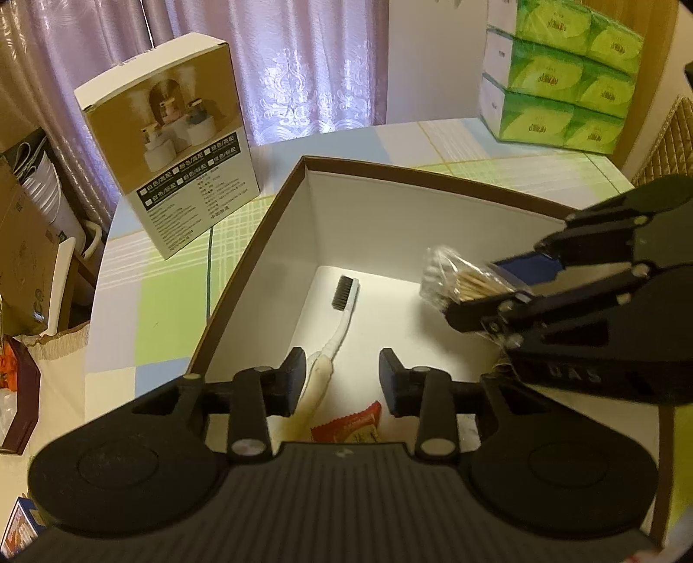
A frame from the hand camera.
<question>So how far away from us is the spot at 351,236 in this picture in cm? Round it. Number only.</question>
<answer>25</answer>
<question>So how far away from us is the spot at 395,374 in this picture in cm? Round it. Number only.</question>
<answer>10</answer>
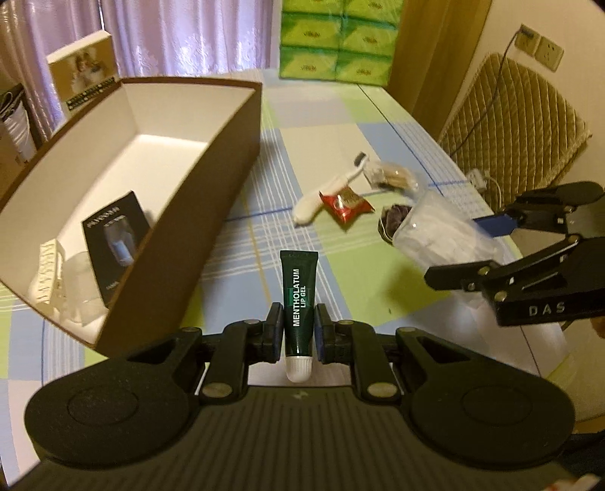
<question>So how far away from us is the spot at 153,188 in this picture in cm? Round it. Number only.</question>
<answer>35</answer>
<question>So how far away from us is the spot at 301,374 in this picture in cm? Round it. Number only.</question>
<answer>12</answer>
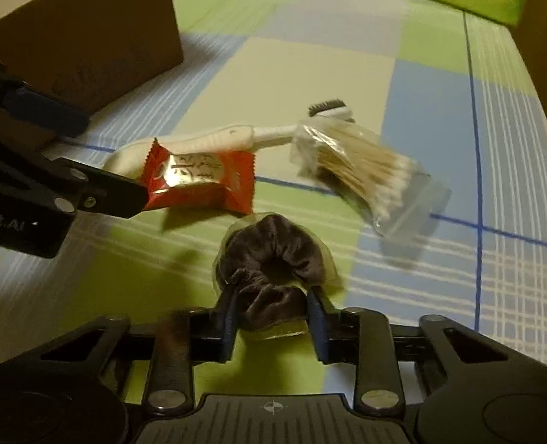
<question>So how far away from us is the spot at 441,172 in this picture in cm? Round it. Number only.</question>
<answer>22</answer>
<question>So how far away from us is the spot at 337,260 in this picture in cm? Round it. Number only.</question>
<answer>20</answer>
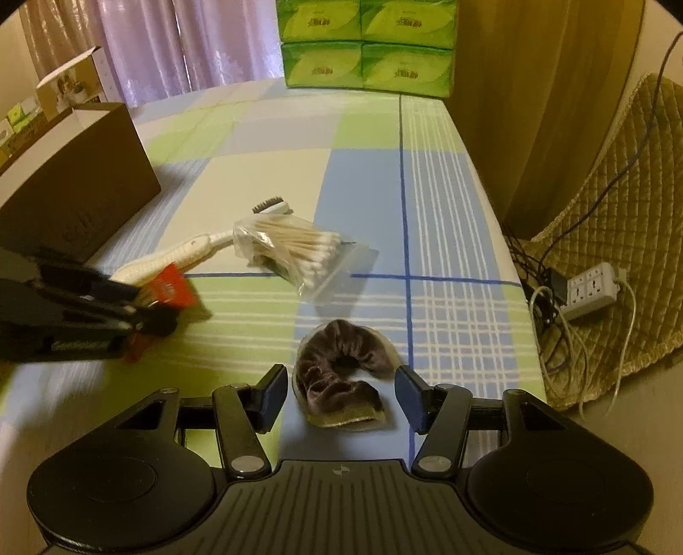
<question>So how far away from us is the spot at 84,229 in this picture in cm? Round it. Number only.</question>
<answer>24</answer>
<question>So how far away from us is the spot at 358,223 in this picture in cm? Round it. Number only.</question>
<answer>26</answer>
